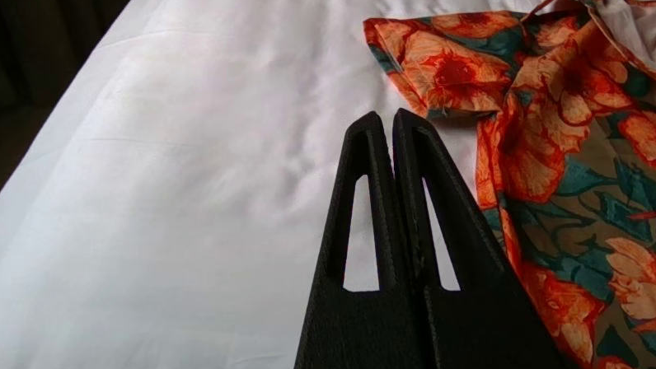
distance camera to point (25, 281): 0.285 metres
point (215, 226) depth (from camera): 0.328 metres
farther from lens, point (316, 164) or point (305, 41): Point (305, 41)
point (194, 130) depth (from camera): 0.389 metres
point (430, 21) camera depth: 0.558 metres
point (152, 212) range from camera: 0.327 metres
